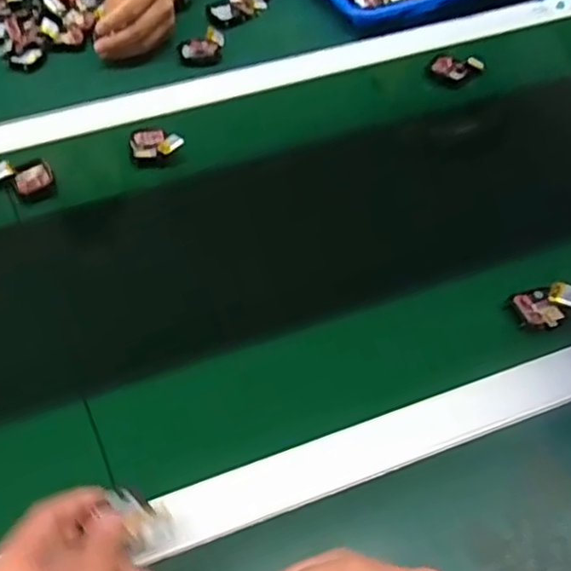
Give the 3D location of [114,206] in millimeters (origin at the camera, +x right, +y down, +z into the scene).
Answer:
(-166, -73, 649)

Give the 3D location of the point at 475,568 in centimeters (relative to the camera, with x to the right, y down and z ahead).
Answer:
(12.2, 18.6, 44.3)

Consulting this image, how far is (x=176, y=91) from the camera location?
0.712 meters

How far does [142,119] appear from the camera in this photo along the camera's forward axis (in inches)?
26.85

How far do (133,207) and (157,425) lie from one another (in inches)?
8.33

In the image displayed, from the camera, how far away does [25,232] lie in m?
0.623

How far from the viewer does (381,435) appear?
55.4 cm

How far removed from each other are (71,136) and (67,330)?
0.187m

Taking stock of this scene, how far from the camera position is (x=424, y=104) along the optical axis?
822mm

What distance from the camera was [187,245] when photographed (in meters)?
0.671

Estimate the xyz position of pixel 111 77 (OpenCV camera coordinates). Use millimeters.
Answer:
(-197, -227, 769)

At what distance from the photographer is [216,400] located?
664mm

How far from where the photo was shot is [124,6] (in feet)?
2.405

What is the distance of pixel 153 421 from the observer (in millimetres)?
645
